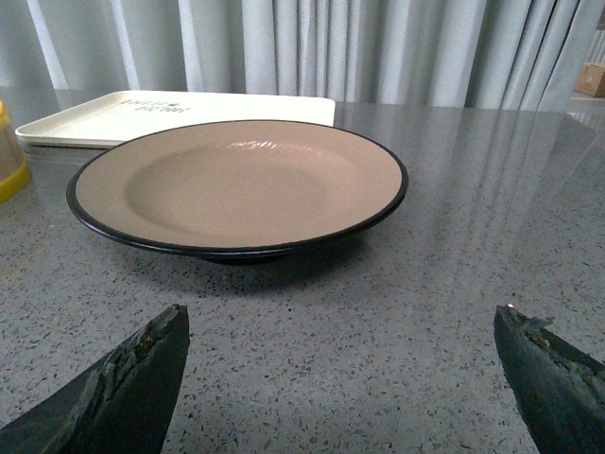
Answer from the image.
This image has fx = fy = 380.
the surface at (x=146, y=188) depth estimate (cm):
26.7
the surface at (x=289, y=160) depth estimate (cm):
32.7
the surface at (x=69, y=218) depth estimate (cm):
29.1
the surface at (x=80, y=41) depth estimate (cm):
70.2
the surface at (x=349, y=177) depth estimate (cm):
28.3
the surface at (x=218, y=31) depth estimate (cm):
65.3
